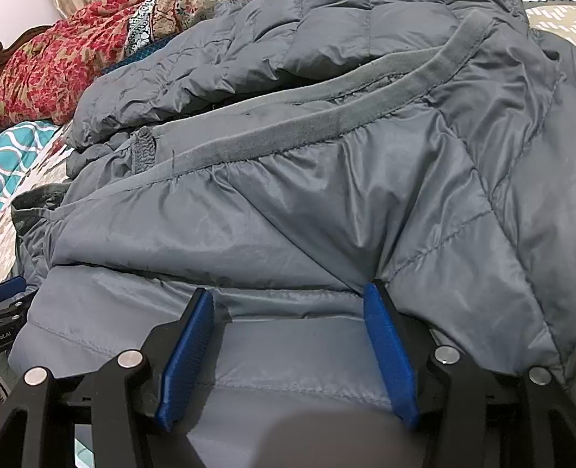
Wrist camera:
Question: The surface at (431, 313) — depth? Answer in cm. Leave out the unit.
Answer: 10

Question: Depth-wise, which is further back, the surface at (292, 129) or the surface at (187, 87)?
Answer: surface at (187, 87)

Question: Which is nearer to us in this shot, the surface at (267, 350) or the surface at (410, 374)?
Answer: surface at (410, 374)

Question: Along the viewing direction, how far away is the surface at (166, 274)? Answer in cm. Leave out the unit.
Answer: 14

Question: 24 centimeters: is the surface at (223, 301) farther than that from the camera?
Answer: nope

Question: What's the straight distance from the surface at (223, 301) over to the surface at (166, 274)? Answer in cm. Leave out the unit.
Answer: 3

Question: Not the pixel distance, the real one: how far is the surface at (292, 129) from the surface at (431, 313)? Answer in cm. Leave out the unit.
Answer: 8

